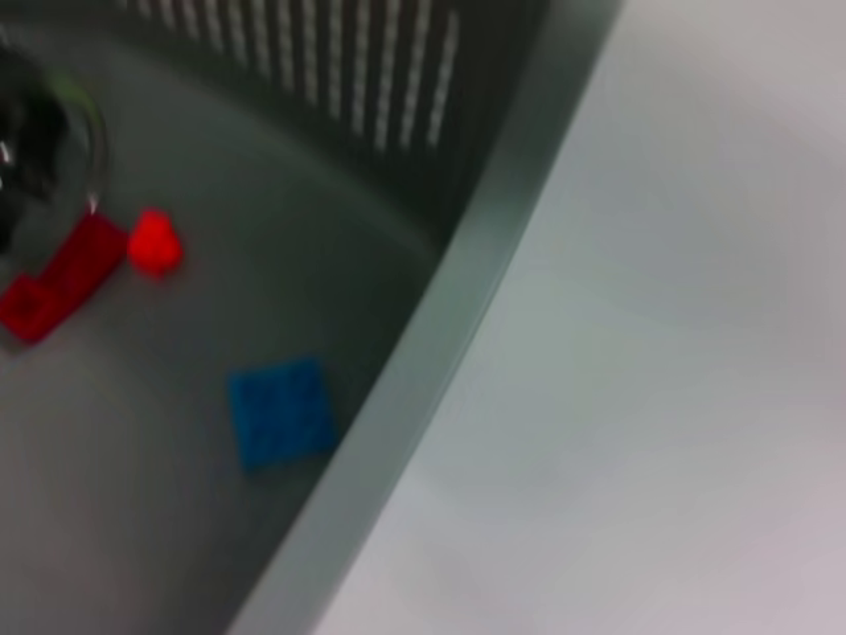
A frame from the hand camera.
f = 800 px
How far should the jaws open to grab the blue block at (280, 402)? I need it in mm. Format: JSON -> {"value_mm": 31}
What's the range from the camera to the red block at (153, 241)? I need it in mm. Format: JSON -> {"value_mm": 280}
